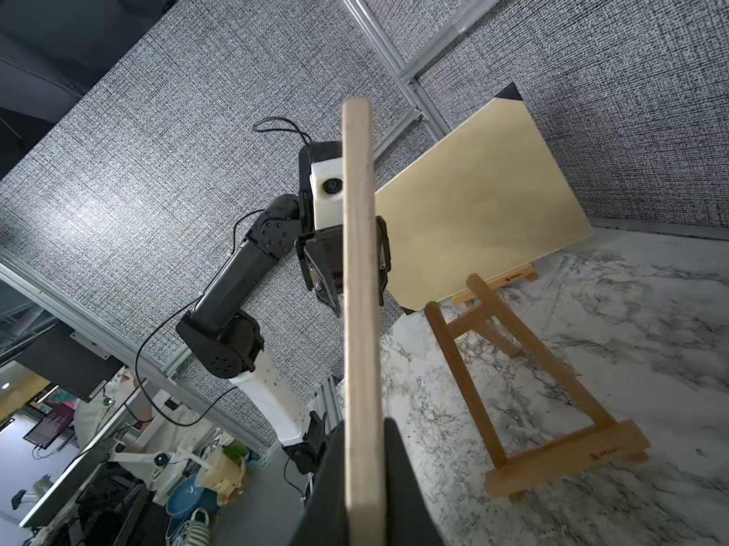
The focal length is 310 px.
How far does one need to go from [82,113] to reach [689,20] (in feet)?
3.62

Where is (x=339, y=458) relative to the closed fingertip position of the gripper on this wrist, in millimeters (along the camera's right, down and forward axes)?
(-8, -5, -18)

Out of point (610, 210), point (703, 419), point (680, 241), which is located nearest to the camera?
point (703, 419)

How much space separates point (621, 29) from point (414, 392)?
2.270 feet

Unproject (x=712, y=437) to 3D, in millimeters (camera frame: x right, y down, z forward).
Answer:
(389, 171, 338)

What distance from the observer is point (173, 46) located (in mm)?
730

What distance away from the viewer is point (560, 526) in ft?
1.25

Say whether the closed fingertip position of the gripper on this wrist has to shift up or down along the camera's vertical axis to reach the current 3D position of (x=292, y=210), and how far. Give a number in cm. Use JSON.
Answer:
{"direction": "up", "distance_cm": 12.7}

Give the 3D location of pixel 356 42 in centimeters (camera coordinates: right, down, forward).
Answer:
(-2.0, -59.6, 83.0)

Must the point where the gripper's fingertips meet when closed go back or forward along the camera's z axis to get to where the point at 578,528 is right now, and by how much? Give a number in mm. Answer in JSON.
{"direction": "forward", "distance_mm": 271}

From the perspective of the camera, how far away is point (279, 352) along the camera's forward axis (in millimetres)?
951

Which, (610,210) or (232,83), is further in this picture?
(232,83)

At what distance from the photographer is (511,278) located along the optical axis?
26.55 inches

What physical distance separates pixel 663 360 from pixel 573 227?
0.772 ft

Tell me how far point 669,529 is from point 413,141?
2.898 ft

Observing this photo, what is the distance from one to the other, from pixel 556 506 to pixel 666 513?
11.1 centimetres

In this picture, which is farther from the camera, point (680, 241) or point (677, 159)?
point (680, 241)

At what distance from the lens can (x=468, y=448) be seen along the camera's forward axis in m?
0.53

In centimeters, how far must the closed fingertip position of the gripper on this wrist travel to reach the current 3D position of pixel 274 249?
34.1

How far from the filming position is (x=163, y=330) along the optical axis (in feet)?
2.80

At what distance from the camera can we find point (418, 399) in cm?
69.7

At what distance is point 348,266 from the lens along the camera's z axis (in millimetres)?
75

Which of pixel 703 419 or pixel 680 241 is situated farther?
pixel 680 241

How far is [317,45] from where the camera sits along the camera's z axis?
810mm

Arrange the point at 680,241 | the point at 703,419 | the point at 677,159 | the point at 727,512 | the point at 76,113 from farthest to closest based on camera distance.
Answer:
the point at 76,113 > the point at 680,241 > the point at 677,159 > the point at 703,419 > the point at 727,512

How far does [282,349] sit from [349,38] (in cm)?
85.7

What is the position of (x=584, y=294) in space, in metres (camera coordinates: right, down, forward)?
(0.420, 0.037, 0.575)
